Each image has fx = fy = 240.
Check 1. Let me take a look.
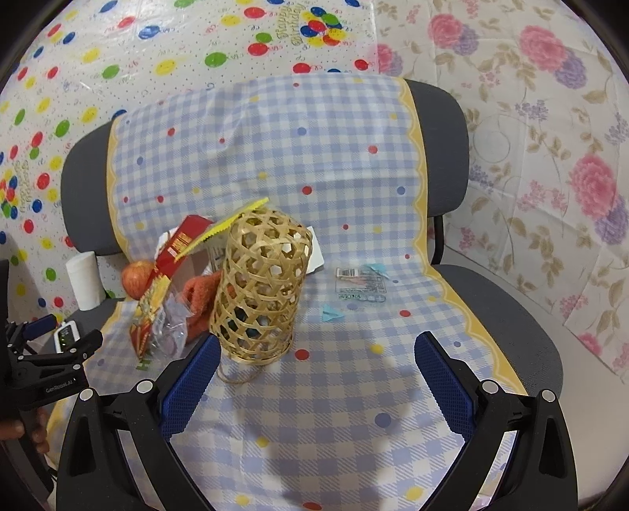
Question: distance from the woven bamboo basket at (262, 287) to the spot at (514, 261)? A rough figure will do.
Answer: around 51 centimetres

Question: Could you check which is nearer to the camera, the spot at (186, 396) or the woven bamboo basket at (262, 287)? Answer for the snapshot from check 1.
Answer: the spot at (186, 396)

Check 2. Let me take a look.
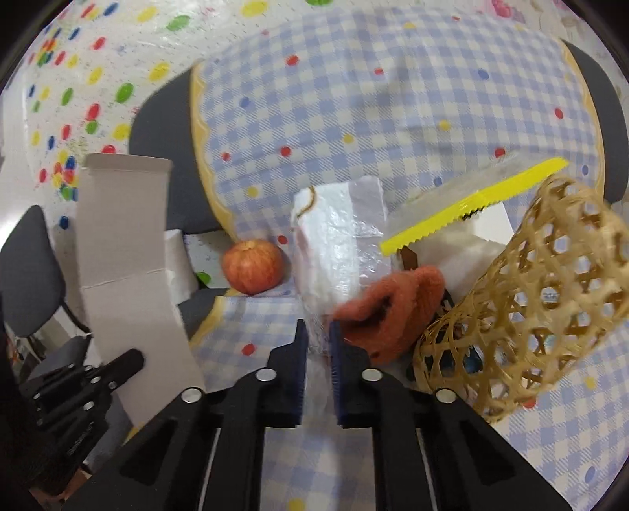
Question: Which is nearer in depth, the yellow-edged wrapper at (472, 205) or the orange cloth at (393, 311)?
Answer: the yellow-edged wrapper

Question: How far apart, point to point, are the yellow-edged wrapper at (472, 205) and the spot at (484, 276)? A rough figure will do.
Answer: around 4 centimetres

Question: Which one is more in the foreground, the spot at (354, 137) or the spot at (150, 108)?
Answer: the spot at (354, 137)

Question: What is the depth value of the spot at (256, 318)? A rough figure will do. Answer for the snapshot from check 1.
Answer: around 19 centimetres

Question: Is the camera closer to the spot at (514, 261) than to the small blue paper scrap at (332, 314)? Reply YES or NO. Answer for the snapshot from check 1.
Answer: NO

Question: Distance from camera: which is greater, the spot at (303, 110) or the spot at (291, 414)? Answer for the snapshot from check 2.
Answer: the spot at (303, 110)

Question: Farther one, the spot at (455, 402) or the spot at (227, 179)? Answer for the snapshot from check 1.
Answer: the spot at (227, 179)

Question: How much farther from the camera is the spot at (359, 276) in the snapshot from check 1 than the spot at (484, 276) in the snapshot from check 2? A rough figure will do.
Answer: 29 centimetres

